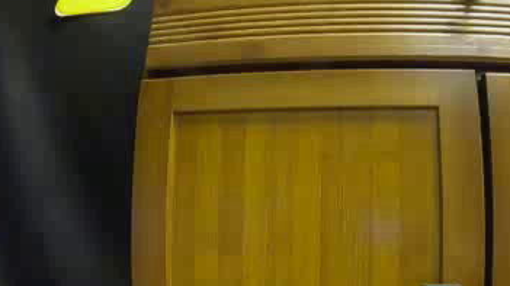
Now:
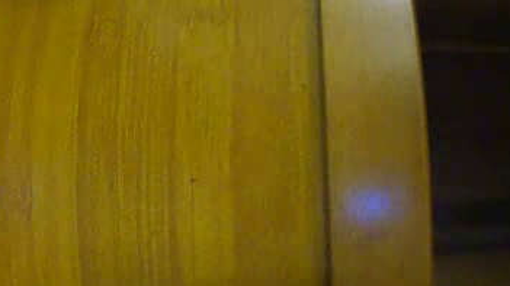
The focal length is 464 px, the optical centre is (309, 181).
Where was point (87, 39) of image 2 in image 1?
[322, 161]
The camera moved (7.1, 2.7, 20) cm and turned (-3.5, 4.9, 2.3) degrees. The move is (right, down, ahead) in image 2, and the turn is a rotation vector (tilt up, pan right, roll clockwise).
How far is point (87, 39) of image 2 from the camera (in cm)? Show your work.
In image 1: (322, 161)
Lens distortion: too large to triangulate
Estimated depth ≈ 17.2 cm
